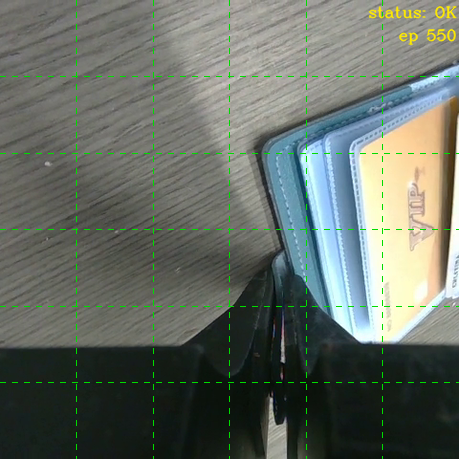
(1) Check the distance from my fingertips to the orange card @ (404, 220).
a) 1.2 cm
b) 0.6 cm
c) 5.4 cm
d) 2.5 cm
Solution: c
